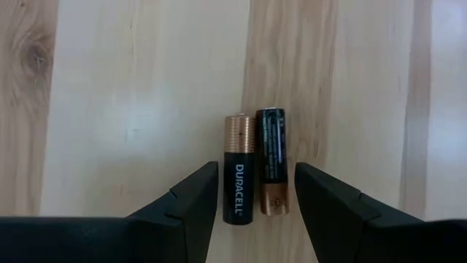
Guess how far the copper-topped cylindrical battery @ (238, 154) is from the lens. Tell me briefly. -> The copper-topped cylindrical battery @ (238, 154) is at a depth of 10.1cm.
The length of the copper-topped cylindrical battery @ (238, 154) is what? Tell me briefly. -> A ruler laid along the copper-topped cylindrical battery @ (238, 154) would read about 4.7cm.
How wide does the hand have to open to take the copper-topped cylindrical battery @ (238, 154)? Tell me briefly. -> Measured across, the copper-topped cylindrical battery @ (238, 154) comes to 1.3cm.
